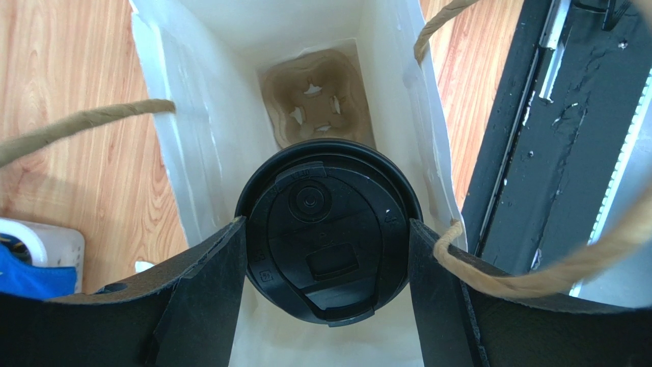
Prompt: depth from camera for the black lid
A) 14cm
B) 26cm
Response: A

Prompt: Edge to edge, how wide is the black lid?
A) 1cm
B) 4cm
C) 2cm
D) 8cm
Response: D

